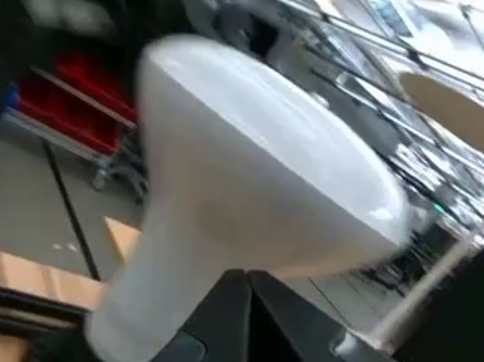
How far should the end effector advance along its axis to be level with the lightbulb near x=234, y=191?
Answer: 0.9 inches along the approach axis.
